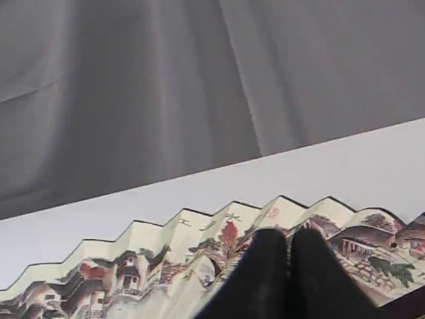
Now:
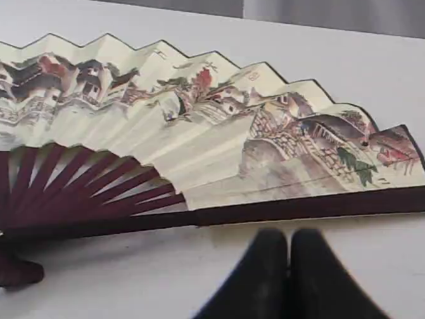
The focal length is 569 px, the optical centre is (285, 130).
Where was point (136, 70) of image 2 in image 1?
[167, 246]
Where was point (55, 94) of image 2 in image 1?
[100, 297]
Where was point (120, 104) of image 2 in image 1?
[159, 286]
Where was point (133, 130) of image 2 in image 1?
[177, 307]
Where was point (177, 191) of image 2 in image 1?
out of view
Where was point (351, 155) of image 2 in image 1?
[384, 260]
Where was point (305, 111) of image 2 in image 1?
[330, 230]
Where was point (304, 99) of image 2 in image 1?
[326, 219]
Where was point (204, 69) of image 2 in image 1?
[228, 222]
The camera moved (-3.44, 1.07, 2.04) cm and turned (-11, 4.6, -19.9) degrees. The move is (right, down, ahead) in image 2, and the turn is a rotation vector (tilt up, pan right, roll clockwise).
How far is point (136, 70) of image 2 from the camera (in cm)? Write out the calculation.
In image 1: (167, 246)
Lens distortion: small
With the camera's turn undone = (167, 246) rotated by (11, -4.6, 19.9) degrees = (107, 83)
Disparity in x = 107 - 136 = -29 px
Pixels from centre = 107 - 285 = -178 px
Depth = (focal length * move right - pixels from centre * move ahead) / disparity = (569 * (-3.44) - (-178) * 2.04) / (-29) = (-1957.36 - (-363.12)) / (-29) = -1594.24 / (-29) = 55.0 cm
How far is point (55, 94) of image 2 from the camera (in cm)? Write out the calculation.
In image 1: (100, 297)
Lens distortion: small
With the camera's turn undone = (100, 297) rotated by (11, -4.6, 19.9) degrees = (26, 109)
Disparity in x = 26 - 55 = -29 px
Pixels from centre = 26 - 285 = -259 px
Depth = (focal length * move right - pixels from centre * move ahead) / disparity = (569 * (-3.44) - (-259) * 2.04) / (-29) = (-1957.36 - (-528.36)) / (-29) = -1429 / (-29) = 49.3 cm
